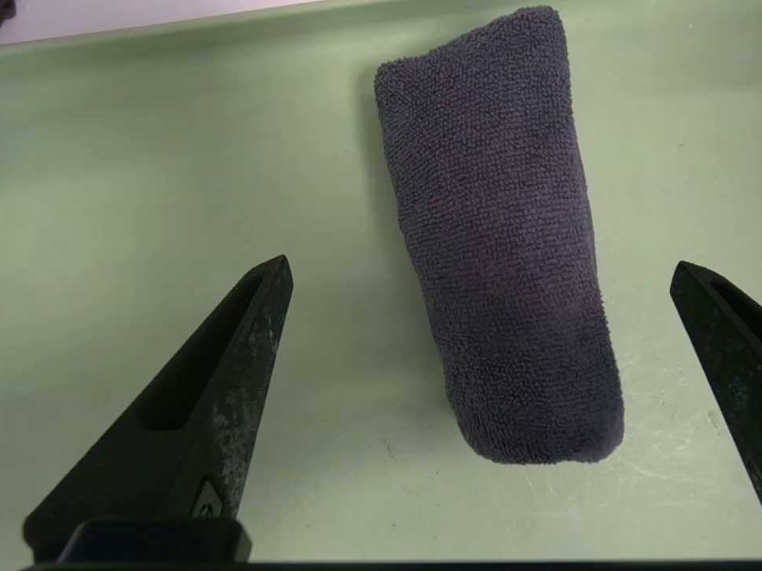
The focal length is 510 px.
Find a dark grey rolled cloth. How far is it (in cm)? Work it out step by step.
Pixel: (501, 237)
Opposite edges: (465, 34), (533, 464)
Apparent size = sqrt((533 - 465)**2 + (464 - 34)**2) = 435 px
True size ~ 11.5 cm
Depth = focal length * true size / apparent size = 510 * 11.5 / 435 = 13.5 cm
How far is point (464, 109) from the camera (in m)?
0.131
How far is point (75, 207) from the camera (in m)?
0.168
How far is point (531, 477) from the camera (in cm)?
17.7
